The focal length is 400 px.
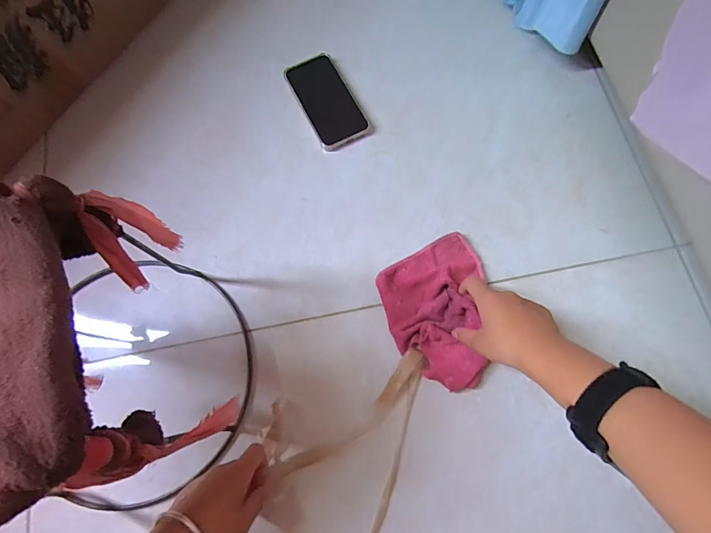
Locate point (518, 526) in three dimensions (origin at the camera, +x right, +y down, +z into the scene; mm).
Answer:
(171, 273, 417)

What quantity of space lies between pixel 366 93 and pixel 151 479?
0.560 metres

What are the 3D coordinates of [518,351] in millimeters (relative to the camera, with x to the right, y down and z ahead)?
(141, 74, 344)

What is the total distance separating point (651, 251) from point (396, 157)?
34.3 centimetres

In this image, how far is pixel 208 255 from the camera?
20.31 inches

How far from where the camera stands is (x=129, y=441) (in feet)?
0.843

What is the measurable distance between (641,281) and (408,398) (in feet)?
1.047

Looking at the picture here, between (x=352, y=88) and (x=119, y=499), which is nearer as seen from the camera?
(x=119, y=499)

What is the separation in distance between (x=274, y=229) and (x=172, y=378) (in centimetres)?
21.9

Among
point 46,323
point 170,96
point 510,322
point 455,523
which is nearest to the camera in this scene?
point 46,323

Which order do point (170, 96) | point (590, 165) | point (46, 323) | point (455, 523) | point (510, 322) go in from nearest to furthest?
point (46, 323), point (510, 322), point (455, 523), point (590, 165), point (170, 96)

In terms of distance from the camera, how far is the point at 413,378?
456 mm

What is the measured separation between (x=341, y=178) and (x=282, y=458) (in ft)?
1.163

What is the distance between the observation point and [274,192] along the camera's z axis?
0.544 m

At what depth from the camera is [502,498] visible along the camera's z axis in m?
0.424

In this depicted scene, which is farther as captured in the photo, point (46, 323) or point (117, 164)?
point (117, 164)

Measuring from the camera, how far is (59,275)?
24.5 cm

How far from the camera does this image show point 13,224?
0.765 ft

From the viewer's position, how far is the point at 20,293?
8.78 inches

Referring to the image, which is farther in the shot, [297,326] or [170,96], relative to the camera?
[170,96]

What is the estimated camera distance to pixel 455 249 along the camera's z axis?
50.0 cm

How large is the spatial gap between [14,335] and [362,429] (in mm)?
332

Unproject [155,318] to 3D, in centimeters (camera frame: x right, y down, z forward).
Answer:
(-24.9, 6.5, 49.6)
